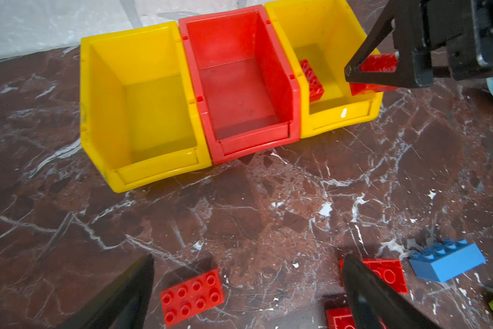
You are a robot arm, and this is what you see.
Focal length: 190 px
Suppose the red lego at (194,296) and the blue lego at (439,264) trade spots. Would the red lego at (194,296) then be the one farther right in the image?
Yes
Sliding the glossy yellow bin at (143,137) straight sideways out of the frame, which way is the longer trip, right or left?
Right
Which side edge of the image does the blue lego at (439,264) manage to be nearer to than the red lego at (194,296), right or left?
Right
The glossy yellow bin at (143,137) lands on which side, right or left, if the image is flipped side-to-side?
Right
